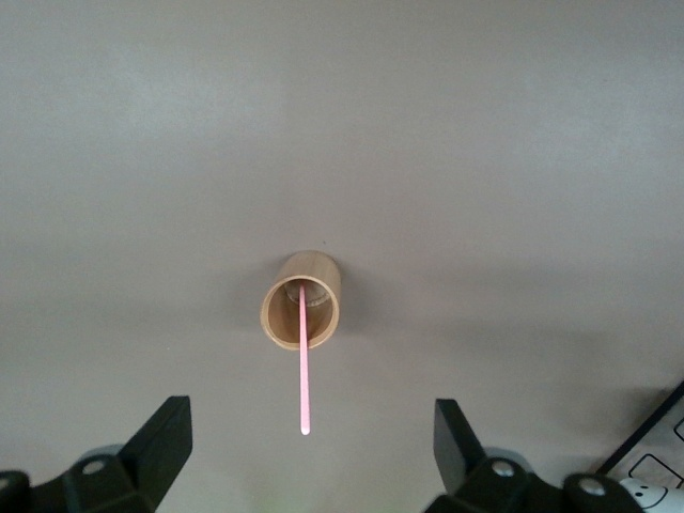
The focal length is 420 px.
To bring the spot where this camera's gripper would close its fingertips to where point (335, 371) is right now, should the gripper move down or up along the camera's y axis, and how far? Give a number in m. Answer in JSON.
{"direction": "down", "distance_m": 0.096}

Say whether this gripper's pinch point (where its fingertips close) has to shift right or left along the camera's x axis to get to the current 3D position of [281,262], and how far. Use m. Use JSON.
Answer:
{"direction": "left", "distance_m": 0.071}

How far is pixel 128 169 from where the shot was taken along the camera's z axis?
514 millimetres

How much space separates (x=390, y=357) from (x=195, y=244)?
0.300m

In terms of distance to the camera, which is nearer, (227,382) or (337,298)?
(337,298)

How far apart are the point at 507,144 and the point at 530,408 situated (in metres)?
0.364

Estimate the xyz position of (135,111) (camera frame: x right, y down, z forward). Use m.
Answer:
(-0.255, -0.178, 0.499)

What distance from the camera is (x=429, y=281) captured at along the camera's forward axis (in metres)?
0.539

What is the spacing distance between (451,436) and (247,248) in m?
0.445

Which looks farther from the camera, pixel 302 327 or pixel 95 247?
pixel 95 247

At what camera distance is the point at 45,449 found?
60.5cm

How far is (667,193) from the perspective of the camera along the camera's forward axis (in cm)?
51.0

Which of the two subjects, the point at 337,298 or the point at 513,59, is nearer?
the point at 337,298

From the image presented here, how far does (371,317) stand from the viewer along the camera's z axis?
0.552 m

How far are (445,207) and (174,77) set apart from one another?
36.3 centimetres

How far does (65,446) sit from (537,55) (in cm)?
82.7

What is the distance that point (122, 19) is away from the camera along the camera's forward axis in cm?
47.6

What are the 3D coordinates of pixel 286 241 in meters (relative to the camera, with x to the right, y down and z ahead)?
(-0.074, -0.022, 0.531)

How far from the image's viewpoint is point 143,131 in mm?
504

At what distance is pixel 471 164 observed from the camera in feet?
1.659

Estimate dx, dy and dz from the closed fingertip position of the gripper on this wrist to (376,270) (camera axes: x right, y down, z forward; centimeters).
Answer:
(5.2, -4.3, 37.4)

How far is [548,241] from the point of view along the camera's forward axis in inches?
20.68

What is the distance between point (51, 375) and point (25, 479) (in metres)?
0.563

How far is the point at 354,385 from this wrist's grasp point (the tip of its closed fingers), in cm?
42.7

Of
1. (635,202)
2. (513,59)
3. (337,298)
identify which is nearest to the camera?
(337,298)

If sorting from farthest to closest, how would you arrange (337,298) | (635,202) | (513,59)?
(635,202)
(513,59)
(337,298)

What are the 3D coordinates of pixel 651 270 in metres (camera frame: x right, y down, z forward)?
(0.398, 0.017, 0.532)
